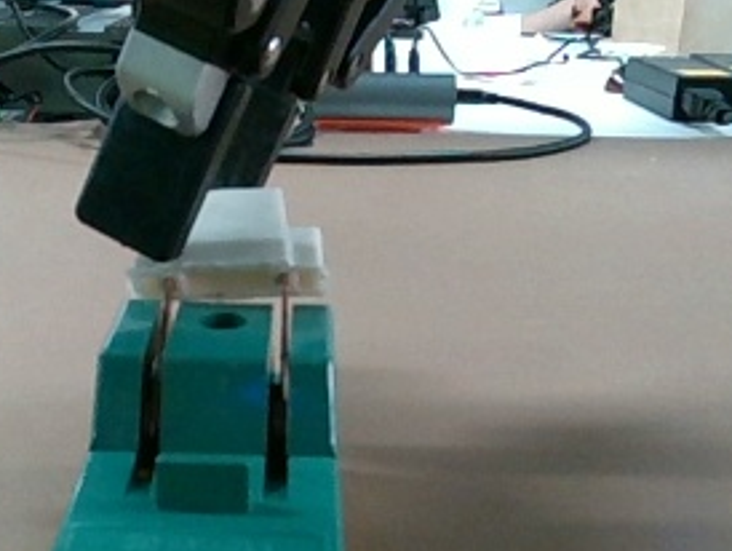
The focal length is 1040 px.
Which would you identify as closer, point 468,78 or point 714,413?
point 714,413

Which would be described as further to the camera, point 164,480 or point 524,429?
point 524,429

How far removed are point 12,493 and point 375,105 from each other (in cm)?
48.8

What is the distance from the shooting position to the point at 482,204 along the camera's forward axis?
0.477 m

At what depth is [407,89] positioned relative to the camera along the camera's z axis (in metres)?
0.681

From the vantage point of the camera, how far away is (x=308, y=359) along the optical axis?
183mm

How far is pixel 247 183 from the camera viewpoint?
0.239 metres

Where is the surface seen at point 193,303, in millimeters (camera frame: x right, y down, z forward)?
(-34, 6, 201)

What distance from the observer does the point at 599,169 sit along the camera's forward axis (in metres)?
0.549

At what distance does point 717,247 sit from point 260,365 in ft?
0.962

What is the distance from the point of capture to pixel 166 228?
0.196 metres

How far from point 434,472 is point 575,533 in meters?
0.037

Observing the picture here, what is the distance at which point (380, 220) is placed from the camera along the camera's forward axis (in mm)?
447

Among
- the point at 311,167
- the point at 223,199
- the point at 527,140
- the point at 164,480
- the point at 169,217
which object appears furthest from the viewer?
the point at 527,140

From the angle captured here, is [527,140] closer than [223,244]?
No

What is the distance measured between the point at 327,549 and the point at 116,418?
4.7cm

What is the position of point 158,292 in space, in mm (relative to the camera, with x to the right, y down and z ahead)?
(-41, 4, 203)

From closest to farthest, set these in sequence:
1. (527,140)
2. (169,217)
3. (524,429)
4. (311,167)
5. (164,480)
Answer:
(164,480) < (169,217) < (524,429) < (311,167) < (527,140)

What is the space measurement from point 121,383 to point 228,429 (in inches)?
0.81

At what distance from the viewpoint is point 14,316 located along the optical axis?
0.325 metres

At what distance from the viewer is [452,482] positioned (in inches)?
9.32

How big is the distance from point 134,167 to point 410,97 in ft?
1.641

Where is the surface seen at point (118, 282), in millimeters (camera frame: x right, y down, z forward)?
(-88, 2, 360)
